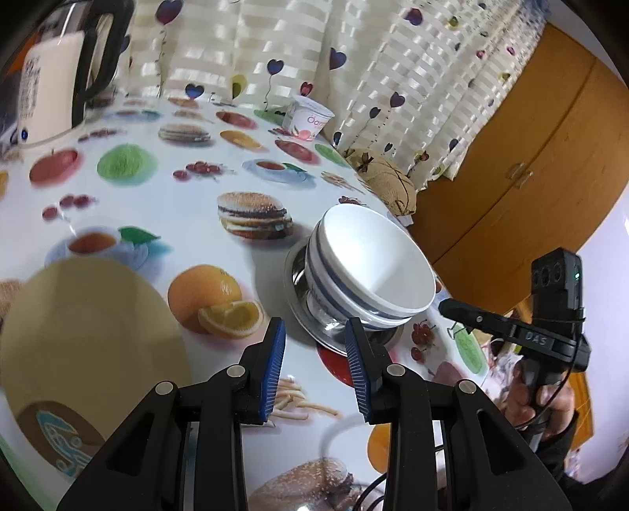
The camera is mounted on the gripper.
Work out how far the point at <232, 279> is from the camera's viewpoint. Tell me briefly.

About 8.3 inches from the camera.

Let me know how far beyond the point at <298, 282> the point at <497, 222> sits along the viewing direction. Tell me briefly.

Depth difference is 23.9 inches.

How far from the camera would you say the point at <355, 225> is? Tell me briefly.

Around 8.5 inches.

Please compute the straight-line distance between the point at <366, 319> and the point at <298, 282>. Tell me briefly.

Around 2.4 inches, point to point.

How much more distant from the viewpoint is the point at <500, 161> than the point at <366, 319>? Tell me briefly.

The point at <500, 161> is 22.4 inches farther back.

